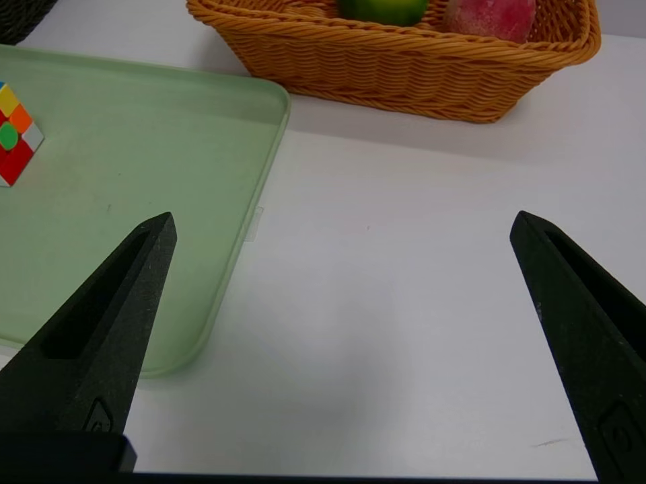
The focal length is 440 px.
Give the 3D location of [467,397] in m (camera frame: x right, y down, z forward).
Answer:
(0.081, 0.087, 0.247)

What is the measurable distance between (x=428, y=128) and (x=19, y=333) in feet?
1.091

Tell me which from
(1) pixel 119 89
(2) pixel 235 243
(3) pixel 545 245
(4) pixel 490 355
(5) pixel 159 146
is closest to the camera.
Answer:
(3) pixel 545 245

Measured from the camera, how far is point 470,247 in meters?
0.303

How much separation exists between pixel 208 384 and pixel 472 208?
218 millimetres

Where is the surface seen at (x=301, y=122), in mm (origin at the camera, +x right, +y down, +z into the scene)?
(-19, -101, 369)

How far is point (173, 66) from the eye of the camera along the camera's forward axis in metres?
0.411

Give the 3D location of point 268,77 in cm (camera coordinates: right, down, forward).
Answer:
(-4.8, -14.3, 37.8)

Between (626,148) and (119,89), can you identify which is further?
(119,89)

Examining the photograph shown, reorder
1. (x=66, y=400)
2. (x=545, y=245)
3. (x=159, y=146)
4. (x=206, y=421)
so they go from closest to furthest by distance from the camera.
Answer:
(x=66, y=400) → (x=545, y=245) → (x=206, y=421) → (x=159, y=146)

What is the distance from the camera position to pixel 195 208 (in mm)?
314

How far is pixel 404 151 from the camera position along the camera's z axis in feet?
1.157

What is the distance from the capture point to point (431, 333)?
10.55 inches

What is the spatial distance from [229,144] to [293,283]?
0.136 metres

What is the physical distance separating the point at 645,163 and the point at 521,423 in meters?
0.244

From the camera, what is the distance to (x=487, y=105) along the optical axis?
1.139 feet

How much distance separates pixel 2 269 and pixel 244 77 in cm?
23.9

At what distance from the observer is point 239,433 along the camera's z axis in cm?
23.3

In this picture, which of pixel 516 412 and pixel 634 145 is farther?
pixel 634 145

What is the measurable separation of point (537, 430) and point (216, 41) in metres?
0.425

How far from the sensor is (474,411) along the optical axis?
243mm

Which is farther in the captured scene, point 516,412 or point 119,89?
point 119,89

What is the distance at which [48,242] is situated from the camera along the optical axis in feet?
0.968
